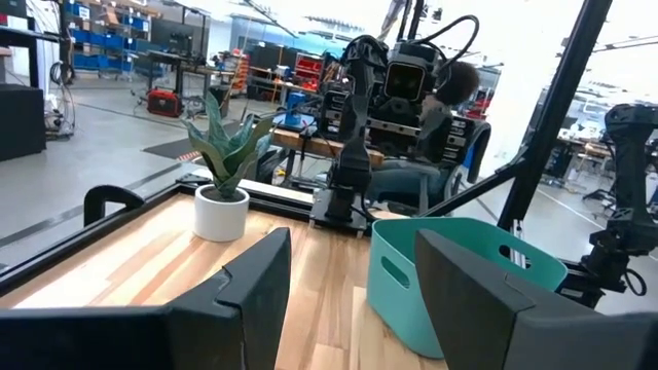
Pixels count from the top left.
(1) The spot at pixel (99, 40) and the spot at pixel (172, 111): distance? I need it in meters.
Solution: about 1.54m
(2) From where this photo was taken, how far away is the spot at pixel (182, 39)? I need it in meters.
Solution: about 4.77m
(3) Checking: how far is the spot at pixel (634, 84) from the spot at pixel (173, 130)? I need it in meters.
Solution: about 5.78m
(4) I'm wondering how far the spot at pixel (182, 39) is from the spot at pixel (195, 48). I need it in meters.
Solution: about 0.21m
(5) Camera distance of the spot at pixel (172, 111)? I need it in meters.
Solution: about 4.86m
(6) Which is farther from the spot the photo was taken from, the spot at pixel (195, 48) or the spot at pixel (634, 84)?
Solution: the spot at pixel (195, 48)
